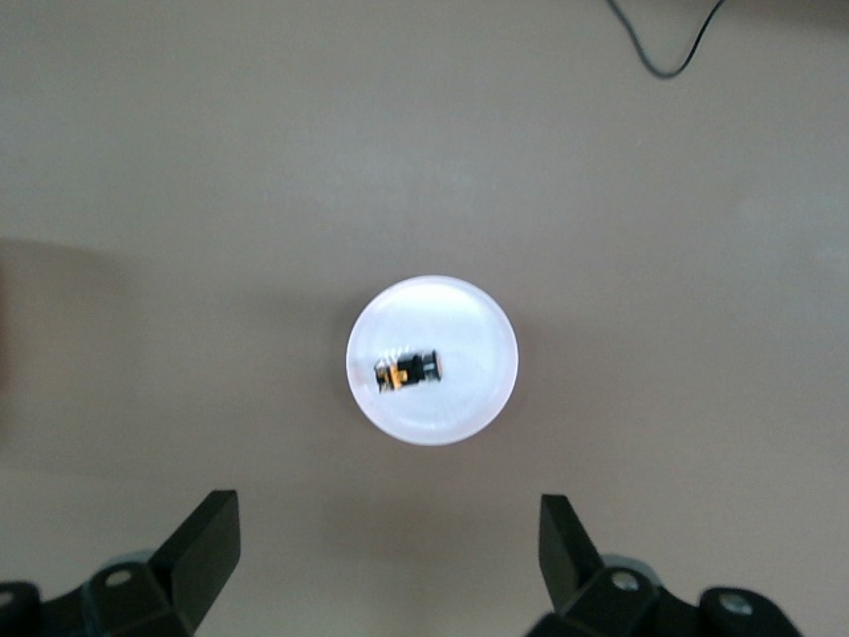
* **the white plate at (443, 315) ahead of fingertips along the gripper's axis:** 15.8 inches
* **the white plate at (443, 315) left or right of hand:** right
